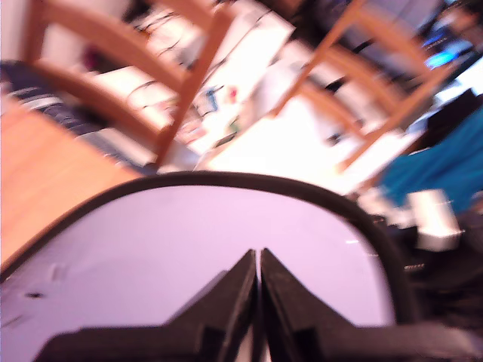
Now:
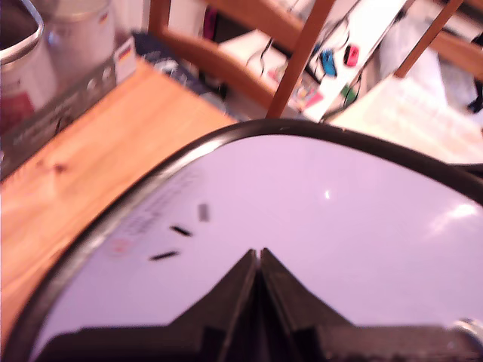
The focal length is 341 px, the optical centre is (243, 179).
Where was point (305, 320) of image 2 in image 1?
on the gripper
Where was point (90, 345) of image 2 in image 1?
on the gripper
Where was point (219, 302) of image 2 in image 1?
on the gripper
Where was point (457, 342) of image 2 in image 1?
on the gripper
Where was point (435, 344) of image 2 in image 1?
on the gripper
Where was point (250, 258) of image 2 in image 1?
on the gripper
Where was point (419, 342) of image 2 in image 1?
on the gripper
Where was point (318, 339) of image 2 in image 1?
on the gripper
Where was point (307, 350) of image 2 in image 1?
on the gripper
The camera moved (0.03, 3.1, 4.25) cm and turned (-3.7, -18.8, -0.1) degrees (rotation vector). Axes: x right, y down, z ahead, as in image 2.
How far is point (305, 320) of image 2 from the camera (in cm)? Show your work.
In image 1: it moves with the camera, so can't triangulate
Depth by eye ≈ 8.0 cm
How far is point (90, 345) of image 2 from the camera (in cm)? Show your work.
In image 1: it moves with the camera, so can't triangulate
Depth by eye ≈ 5.5 cm
